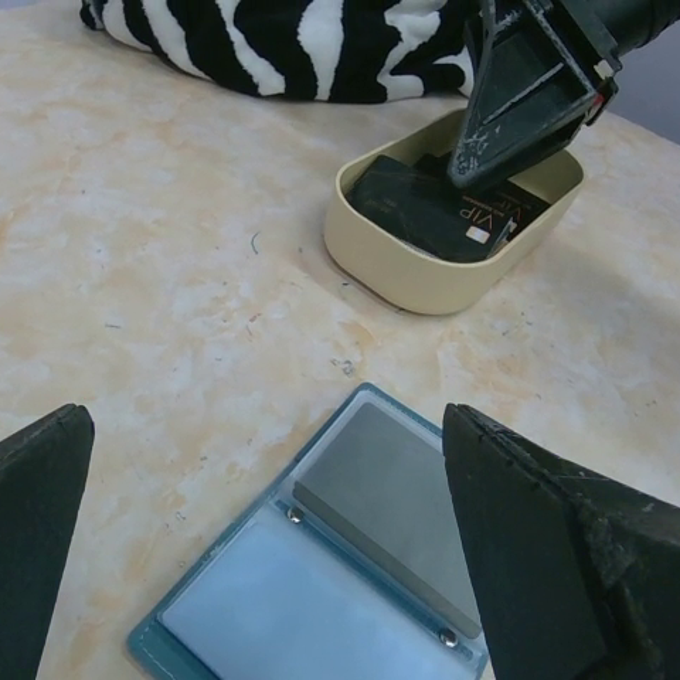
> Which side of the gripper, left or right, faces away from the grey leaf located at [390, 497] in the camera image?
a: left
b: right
a: left
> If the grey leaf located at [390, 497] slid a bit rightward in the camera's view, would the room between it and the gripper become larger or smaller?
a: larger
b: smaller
a: larger
